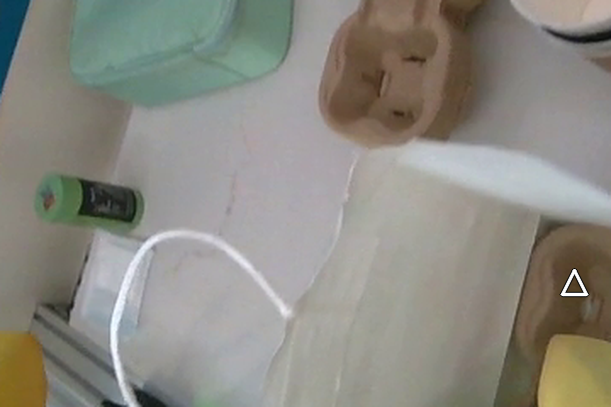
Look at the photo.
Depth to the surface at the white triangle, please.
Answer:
The surface at the white triangle sits about 431 mm away.
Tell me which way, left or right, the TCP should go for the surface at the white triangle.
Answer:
right
